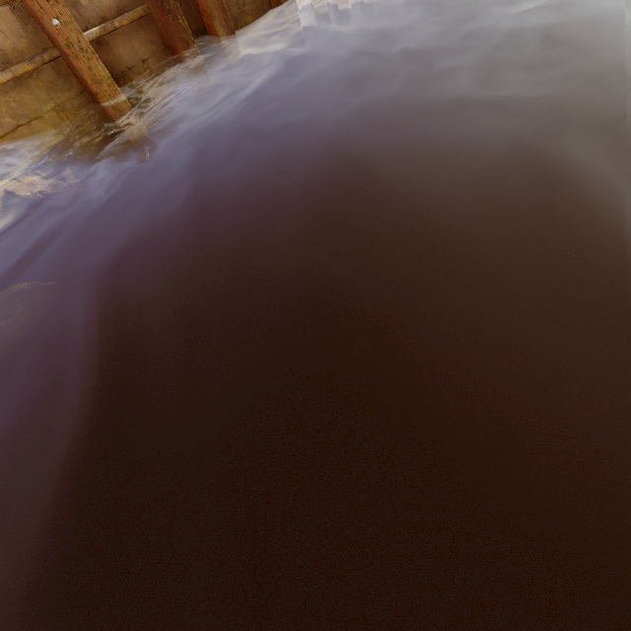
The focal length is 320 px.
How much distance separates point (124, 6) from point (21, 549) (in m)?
7.56

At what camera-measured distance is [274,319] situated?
2.66 meters

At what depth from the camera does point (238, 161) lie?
483 cm

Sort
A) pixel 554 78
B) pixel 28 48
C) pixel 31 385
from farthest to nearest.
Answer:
pixel 28 48 > pixel 554 78 > pixel 31 385

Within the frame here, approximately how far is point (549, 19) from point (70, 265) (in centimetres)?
796

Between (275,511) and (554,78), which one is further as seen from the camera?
(554,78)

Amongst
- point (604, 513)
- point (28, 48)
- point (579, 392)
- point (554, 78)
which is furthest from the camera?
point (28, 48)

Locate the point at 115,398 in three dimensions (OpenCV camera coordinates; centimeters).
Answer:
(-165, 69, 261)

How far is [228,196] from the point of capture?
13.8 feet

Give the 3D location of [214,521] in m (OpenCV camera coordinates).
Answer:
(-0.59, 1.20, 1.84)

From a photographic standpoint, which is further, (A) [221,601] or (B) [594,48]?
(B) [594,48]

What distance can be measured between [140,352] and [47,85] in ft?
17.6

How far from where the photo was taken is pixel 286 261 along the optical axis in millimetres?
3074

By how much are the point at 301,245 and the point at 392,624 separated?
9.09ft

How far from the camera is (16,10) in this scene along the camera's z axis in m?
4.55

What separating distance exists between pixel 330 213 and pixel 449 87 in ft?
9.46

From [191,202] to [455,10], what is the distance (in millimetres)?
6791

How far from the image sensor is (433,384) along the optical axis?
6.47 ft

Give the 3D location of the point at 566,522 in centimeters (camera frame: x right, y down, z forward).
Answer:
(114, 94, 143)

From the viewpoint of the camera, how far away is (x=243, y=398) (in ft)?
7.48

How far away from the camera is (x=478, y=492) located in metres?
1.58

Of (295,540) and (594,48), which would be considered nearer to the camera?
(295,540)

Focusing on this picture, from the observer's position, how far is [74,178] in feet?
18.3
